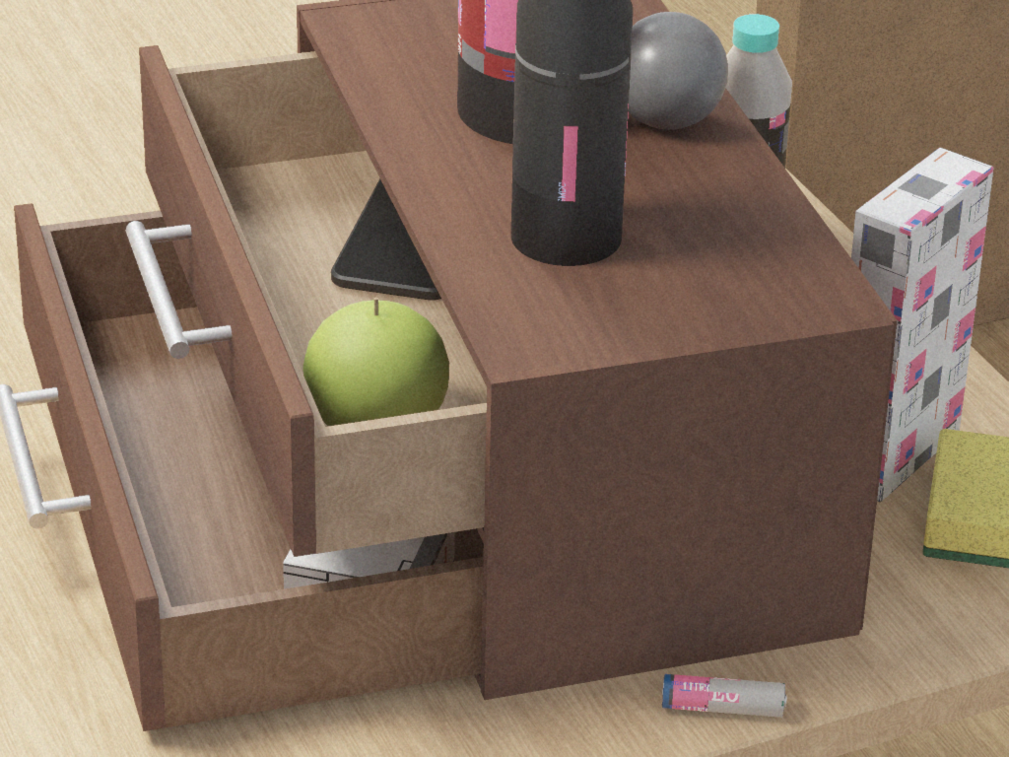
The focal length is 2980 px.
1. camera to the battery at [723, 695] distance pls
Around 1.59 metres.
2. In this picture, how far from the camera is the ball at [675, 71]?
Somewhere near 1.67 metres.
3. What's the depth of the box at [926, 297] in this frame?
About 1.71 metres.
